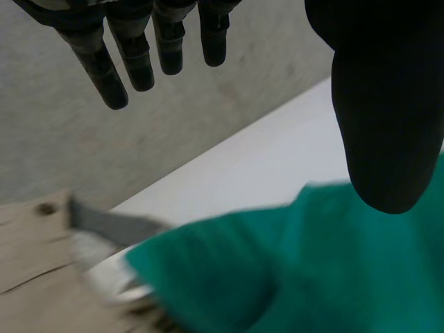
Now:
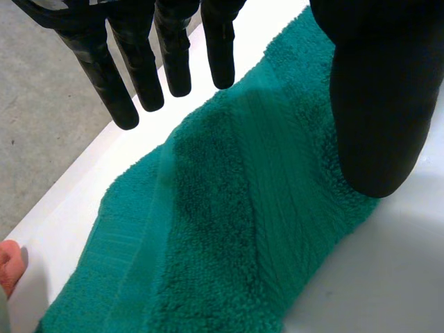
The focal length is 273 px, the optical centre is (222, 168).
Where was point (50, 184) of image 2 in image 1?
[152, 182]
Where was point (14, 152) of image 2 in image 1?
[138, 149]
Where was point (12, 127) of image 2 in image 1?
[144, 130]
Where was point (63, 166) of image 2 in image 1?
[166, 170]
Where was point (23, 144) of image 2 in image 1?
[146, 145]
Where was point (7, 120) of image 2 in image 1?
[144, 124]
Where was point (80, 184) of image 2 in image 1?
[187, 196]
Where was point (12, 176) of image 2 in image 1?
[129, 166]
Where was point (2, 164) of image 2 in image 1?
[127, 155]
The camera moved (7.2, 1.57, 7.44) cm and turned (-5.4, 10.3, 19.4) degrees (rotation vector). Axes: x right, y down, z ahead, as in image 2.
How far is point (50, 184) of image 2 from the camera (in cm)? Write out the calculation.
In image 1: (152, 182)
Lens distortion: small
Corrected for the turn = (152, 182) rotated by (5.4, -10.3, -19.4) degrees = (103, 189)
Parallax in x = 103 - 50 = 53 px
Pixels from centre = 103 - 222 = -119 px
Depth = (focal length * move right - pixels from centre * move ahead) / parallax = (273 * 7.2 - (-119) * 7.44) / 53 = (1965.6 - (-885.36)) / 53 = 2850.96 / 53 = 53.8 cm
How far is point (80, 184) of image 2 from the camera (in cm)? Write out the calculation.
In image 1: (187, 196)
Lens distortion: small
Corrected for the turn = (187, 196) rotated by (5.4, -10.3, -19.4) degrees = (144, 190)
Parallax in x = 144 - 80 = 64 px
Pixels from centre = 144 - 222 = -78 px
Depth = (focal length * move right - pixels from centre * move ahead) / parallax = (273 * 7.2 - (-78) * 7.44) / 64 = (1965.6 - (-580.32)) / 64 = 2545.92 / 64 = 39.8 cm
